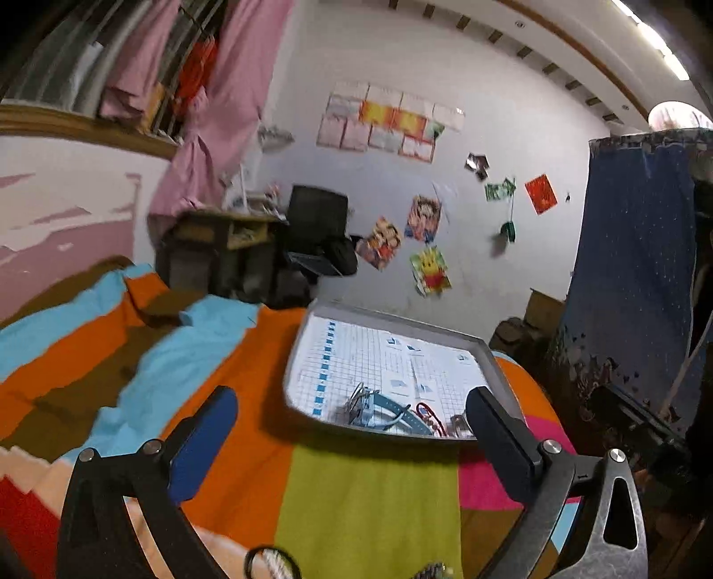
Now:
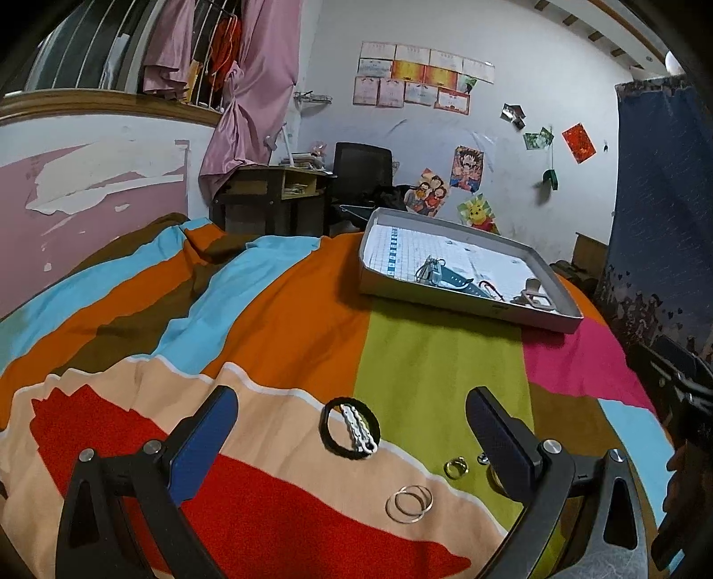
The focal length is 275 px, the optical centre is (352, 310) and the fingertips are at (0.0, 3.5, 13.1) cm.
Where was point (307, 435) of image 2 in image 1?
out of view
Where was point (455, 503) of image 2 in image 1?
out of view
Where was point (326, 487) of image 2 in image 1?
out of view
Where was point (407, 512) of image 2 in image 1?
out of view
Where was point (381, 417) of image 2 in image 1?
[302, 565]
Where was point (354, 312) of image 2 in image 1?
[277, 445]
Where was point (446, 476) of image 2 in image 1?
out of view
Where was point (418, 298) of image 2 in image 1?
[346, 433]
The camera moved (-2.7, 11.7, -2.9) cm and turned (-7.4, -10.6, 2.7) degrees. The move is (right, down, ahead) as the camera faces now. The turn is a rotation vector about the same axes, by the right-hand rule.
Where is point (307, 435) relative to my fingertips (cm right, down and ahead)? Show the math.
Match in image 1: out of view, so can't triangulate
Depth: about 20.4 cm
Right of the camera: about -3.6 cm
Down from the camera: about 10.1 cm
From the fingertips = (right, down, depth) - fingertips = (-3.6, 10.1, 20.4) - (0.0, 3.5, 13.1) = (-3.6, 6.6, 7.3) cm
Would closing now pinch that exact spot? no
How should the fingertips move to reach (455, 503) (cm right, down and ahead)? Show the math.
Match in image 1: out of view, so can't triangulate
Depth: about 17.0 cm
Right of the camera: about 8.4 cm
Down from the camera: about 15.6 cm
From the fingertips = (right, down, depth) - fingertips = (8.4, 15.6, 17.0) - (0.0, 3.5, 13.1) = (8.4, 12.1, 3.9) cm
Would closing now pinch that exact spot? no
